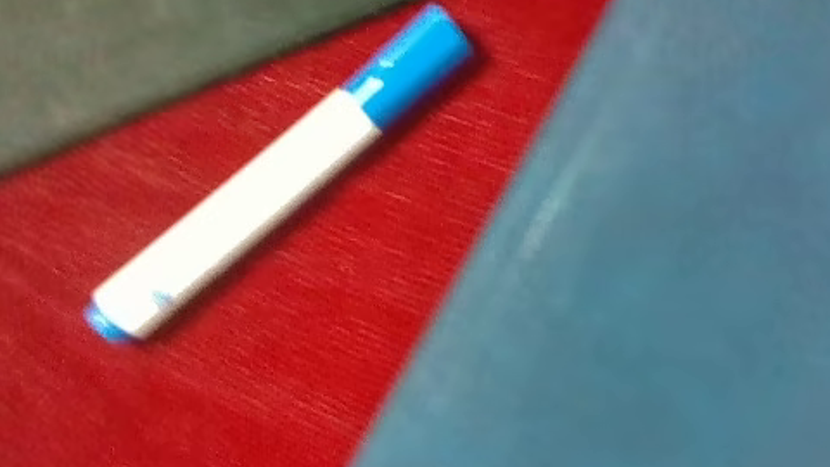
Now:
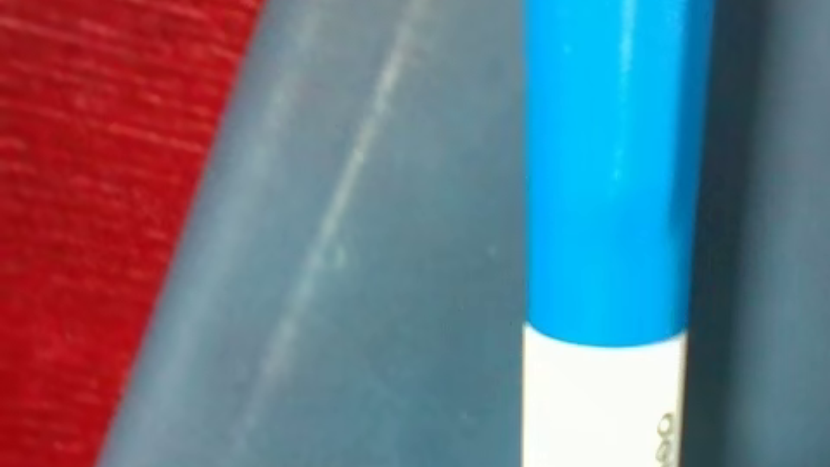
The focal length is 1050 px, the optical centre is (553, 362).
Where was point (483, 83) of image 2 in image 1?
[617, 153]
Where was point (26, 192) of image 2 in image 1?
[434, 191]
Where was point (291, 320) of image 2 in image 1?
[530, 239]
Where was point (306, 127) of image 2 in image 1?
[548, 164]
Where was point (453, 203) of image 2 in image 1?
[600, 198]
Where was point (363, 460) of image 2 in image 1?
[549, 303]
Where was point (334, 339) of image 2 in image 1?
[545, 249]
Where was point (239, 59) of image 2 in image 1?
[525, 145]
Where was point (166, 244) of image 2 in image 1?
[483, 217]
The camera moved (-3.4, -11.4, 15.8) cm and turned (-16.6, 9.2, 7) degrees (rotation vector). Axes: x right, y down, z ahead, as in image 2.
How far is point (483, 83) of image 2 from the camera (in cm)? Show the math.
Same point in image 1: (617, 153)
Lens distortion: small
Corrected for the turn = (617, 153) rotated by (16.6, -9.2, -7) degrees = (396, -191)
Shift in y = -191 − 83 = -274 px
Pixels from centre = -191 − 362 = -553 px
Depth = (focal length × move down − pixels from centre × move ahead) / shift = (1050 × (-11.4) − (-553) × 15.8) / (-274) = (-11970 − (-8737.4)) / (-274) = -3232.6 / (-274) = 11.8 cm
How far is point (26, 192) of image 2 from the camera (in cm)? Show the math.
Same point in image 1: (434, 191)
Lens distortion: small
Corrected for the turn = (434, 191) rotated by (16.6, -9.2, -7) degrees = (194, -129)
Shift in y = -129 − 192 = -321 px
Pixels from centre = -129 − 362 = -491 px
Depth = (focal length × move down − pixels from centre × move ahead) / shift = (1050 × (-11.4) − (-491) × 15.8) / (-321) = (-11970 − (-7757.8)) / (-321) = -4212.2 / (-321) = 13.1 cm
